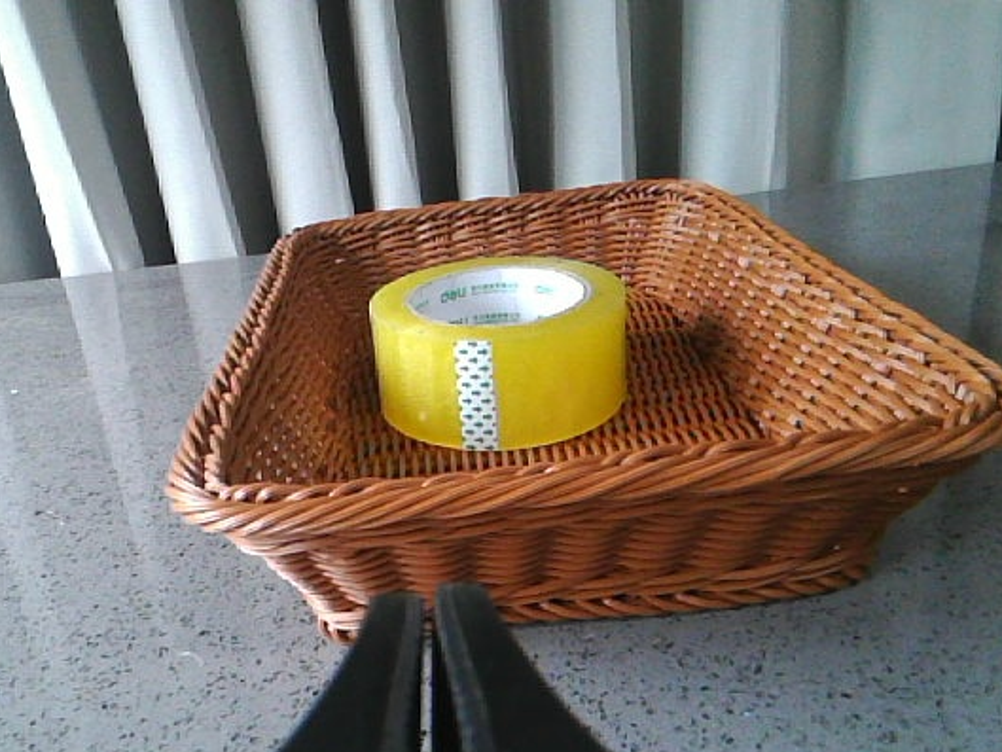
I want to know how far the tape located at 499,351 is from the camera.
36.2 cm
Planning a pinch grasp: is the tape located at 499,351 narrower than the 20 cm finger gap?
yes
